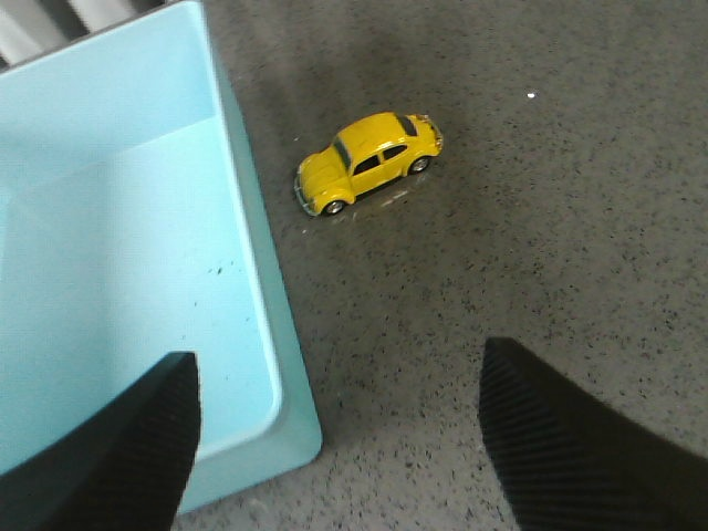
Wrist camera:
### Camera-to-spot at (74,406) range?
0.363 m

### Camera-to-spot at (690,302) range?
0.307 m

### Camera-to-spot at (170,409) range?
0.096 m

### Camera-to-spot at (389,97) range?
0.442 m

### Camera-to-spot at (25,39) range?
0.579 m

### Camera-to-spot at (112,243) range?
0.427 m

